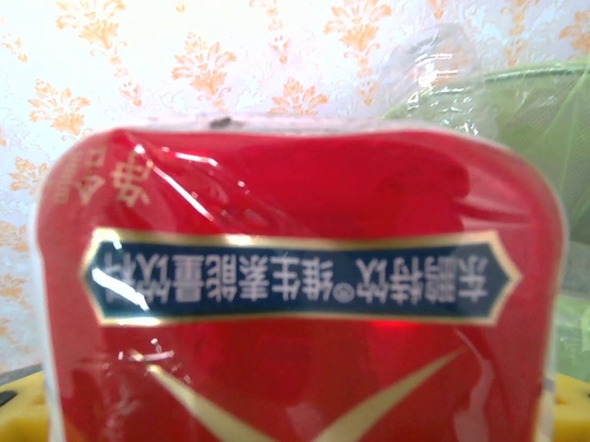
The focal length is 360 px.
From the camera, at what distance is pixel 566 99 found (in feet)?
0.994

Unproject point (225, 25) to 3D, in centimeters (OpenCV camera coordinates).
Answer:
(-6.2, -16.4, 30.5)

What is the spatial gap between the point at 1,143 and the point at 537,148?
51.7 centimetres

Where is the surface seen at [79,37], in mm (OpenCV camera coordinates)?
(-184, -152, 300)

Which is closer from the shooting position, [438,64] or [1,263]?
[438,64]

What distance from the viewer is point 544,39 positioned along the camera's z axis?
334 millimetres

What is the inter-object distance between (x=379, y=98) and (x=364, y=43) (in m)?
0.056

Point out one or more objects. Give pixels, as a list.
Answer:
- red-labelled bottle (295, 276)

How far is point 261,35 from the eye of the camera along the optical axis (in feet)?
1.026

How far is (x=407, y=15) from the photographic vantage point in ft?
1.024

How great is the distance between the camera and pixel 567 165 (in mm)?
332

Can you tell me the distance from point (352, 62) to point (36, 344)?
23.78 inches

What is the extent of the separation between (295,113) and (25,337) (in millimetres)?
525

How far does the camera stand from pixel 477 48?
0.335 meters

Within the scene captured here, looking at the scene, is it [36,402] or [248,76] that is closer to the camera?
[36,402]

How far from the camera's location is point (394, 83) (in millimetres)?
350

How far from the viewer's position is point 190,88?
335 millimetres

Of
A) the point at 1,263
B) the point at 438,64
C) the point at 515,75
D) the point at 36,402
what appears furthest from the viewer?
the point at 1,263
